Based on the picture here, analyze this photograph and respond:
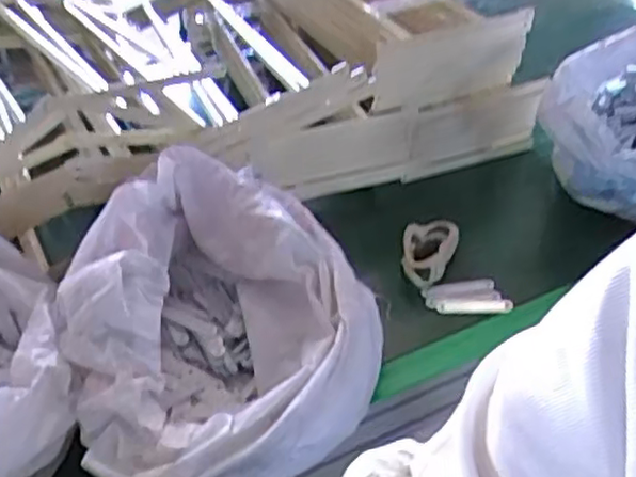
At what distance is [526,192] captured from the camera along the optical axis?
1205mm

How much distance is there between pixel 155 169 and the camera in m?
0.919

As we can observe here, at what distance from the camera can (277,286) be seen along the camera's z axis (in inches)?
32.01

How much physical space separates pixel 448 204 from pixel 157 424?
2.220 ft

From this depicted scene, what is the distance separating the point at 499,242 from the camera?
4.027 ft

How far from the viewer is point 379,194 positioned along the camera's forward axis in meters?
1.119

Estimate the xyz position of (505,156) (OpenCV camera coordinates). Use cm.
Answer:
(29.7, -13.0, 116.4)

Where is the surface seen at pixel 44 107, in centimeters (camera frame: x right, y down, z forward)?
(-31.8, -15.3, 86.0)

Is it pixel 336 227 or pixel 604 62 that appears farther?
pixel 336 227

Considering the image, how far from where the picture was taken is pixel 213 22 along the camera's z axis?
4.595 feet

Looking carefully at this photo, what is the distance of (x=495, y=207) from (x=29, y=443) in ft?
2.698

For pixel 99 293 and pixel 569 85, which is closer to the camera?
pixel 99 293

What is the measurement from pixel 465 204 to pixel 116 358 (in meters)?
0.687

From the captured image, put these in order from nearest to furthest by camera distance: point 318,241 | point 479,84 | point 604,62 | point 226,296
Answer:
point 318,241 < point 226,296 < point 604,62 < point 479,84

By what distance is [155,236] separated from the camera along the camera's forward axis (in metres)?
0.861

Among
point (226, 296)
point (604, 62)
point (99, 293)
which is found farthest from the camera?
point (604, 62)

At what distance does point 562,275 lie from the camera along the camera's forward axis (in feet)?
2.899

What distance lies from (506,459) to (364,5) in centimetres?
88.3

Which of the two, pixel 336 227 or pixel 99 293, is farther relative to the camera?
pixel 336 227

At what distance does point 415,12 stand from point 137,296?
2.018 ft

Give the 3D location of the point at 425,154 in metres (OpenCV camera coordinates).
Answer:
(0.161, -0.126, 1.103)

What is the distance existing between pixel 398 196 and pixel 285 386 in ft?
1.725

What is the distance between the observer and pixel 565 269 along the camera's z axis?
0.890 metres
